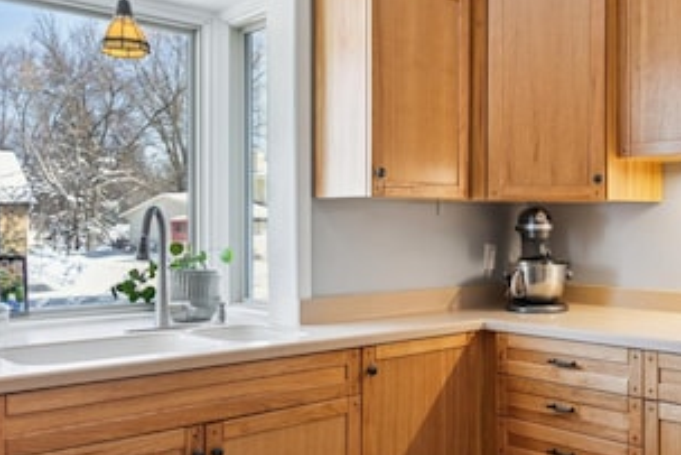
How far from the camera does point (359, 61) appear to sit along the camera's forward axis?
9.24ft

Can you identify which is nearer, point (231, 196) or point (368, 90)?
point (368, 90)

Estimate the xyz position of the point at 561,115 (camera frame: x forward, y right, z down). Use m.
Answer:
(2.88, 0.84, -0.43)

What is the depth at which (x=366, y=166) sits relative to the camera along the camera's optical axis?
2.79 meters

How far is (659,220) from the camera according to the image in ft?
9.82

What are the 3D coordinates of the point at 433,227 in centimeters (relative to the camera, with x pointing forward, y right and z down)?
(330, 41, 0)

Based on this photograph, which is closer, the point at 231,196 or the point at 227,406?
the point at 227,406

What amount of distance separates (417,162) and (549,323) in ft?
2.53

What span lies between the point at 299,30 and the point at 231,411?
1.44 meters

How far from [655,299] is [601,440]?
30.6 inches

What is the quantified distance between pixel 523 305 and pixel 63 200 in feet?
5.79

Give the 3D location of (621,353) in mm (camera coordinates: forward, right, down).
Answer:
(2401, 908, 405)

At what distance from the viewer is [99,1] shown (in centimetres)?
301

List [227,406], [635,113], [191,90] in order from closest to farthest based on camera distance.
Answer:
[227,406]
[635,113]
[191,90]

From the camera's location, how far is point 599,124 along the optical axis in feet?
9.16

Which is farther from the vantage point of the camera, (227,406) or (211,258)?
(211,258)

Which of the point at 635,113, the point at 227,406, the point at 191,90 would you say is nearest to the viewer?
the point at 227,406

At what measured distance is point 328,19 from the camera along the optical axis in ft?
9.67

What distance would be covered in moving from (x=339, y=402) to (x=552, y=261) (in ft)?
3.72

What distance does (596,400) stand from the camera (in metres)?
2.48

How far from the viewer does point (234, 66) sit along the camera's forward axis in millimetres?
3318

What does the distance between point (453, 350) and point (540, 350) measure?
1.05ft

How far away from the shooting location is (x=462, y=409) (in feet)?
9.29
